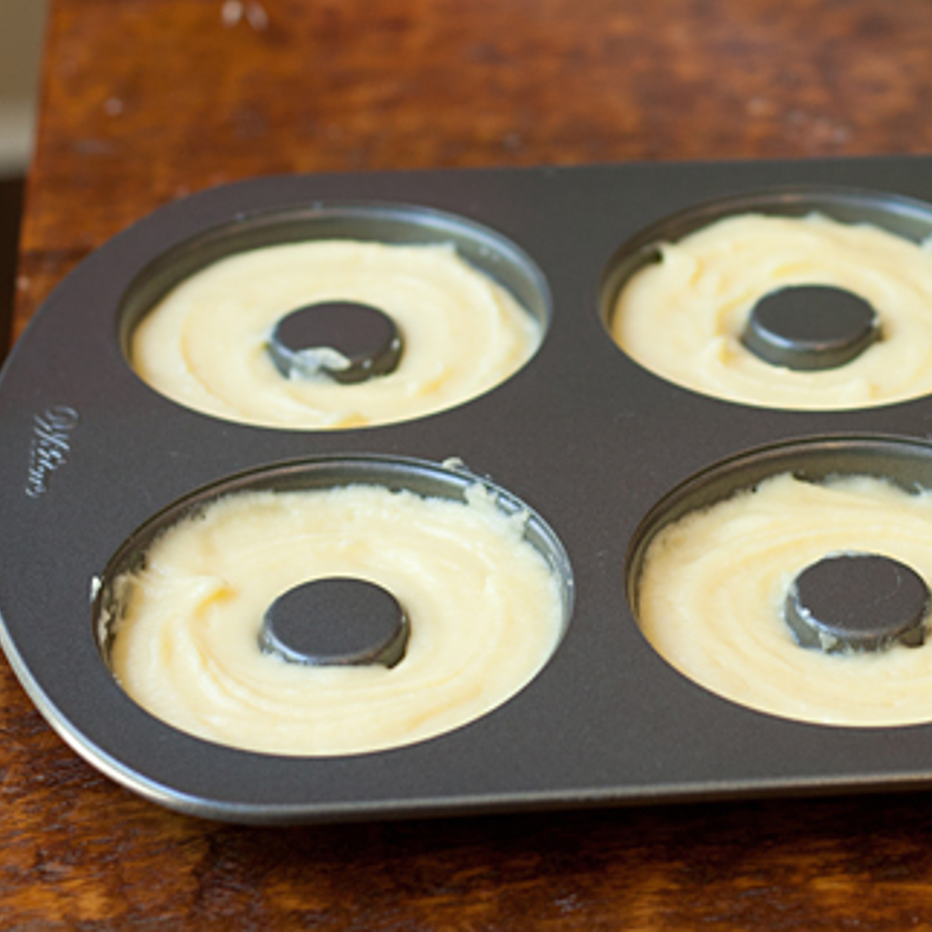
Q1. Estimate the camera's range to the batter-filled mold at pixel 331,609. (in cm) Leave out the unit.
A1. 47.3

Q2. Determine the length of the batter-filled mold at pixel 331,609. (in cm) Leave out the unit.
A2. 8.2

